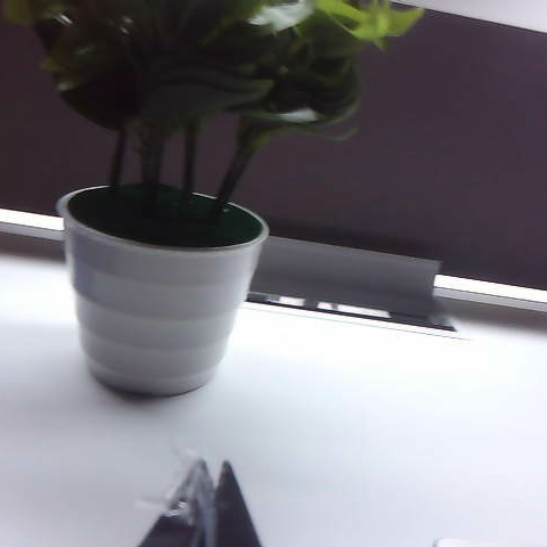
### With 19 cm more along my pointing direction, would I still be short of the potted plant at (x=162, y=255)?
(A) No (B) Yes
(B)

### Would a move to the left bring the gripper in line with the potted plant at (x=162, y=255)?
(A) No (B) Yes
(B)

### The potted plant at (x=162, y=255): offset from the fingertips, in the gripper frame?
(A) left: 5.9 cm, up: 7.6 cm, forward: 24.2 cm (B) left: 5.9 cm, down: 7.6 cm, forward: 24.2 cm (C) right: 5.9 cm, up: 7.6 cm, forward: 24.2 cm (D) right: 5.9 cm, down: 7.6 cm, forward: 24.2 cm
(B)

